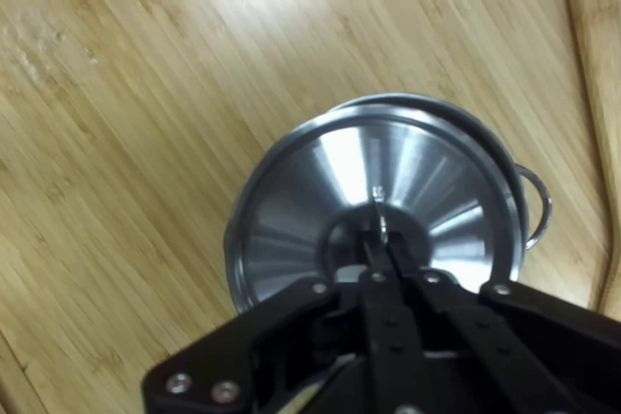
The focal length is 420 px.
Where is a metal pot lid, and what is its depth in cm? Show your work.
Position in the image: (370, 151)
Endpoints: (231, 214), (509, 190)
Span in pixels = √((509 − 231)² + (214 − 190)²) = 279 px
True span ≈ 10.8 cm
Depth = focal length × true span ÷ span in pixels = 420 × 10.8 ÷ 279 = 16.3 cm
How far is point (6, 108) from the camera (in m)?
0.23
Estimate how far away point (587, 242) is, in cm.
24.6
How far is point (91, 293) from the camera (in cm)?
24.3
